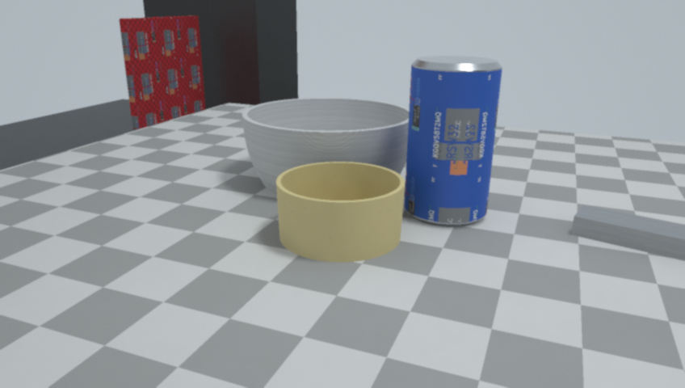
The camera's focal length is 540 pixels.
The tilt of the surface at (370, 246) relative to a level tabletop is 88°.
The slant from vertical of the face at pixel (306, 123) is 9°.
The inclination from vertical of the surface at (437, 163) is 0°.
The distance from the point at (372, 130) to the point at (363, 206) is 4 inches.
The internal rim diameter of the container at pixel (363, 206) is 3 inches.
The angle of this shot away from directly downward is 70°.
